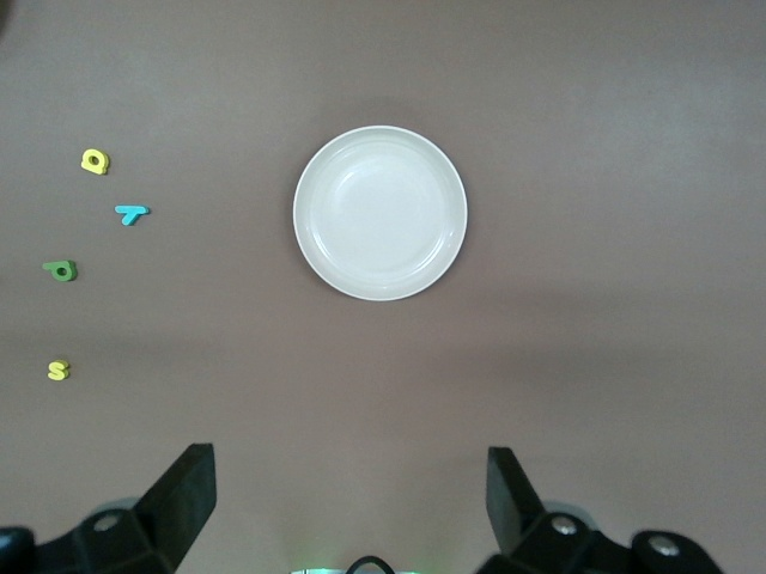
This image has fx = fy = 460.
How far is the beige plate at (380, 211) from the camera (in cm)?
52.6
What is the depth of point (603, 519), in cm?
65.1
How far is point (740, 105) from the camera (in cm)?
53.1
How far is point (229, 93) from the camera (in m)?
0.515
